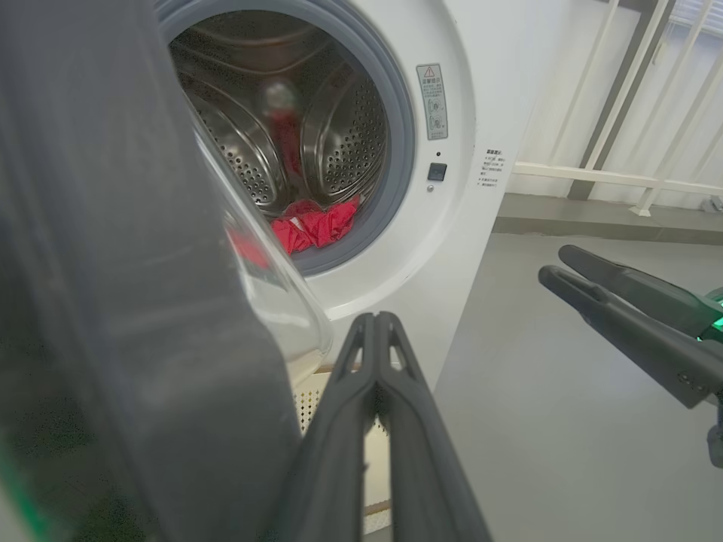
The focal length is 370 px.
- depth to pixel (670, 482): 61.1 cm.
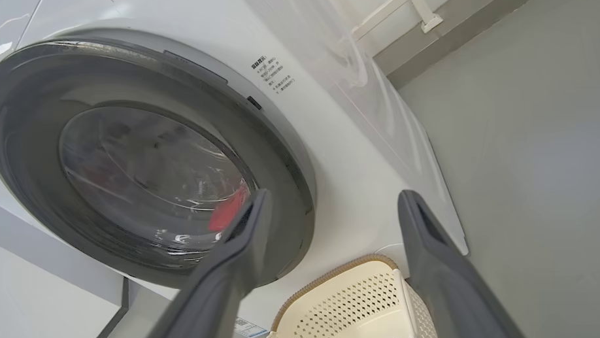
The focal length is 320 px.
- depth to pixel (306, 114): 39.3 cm.
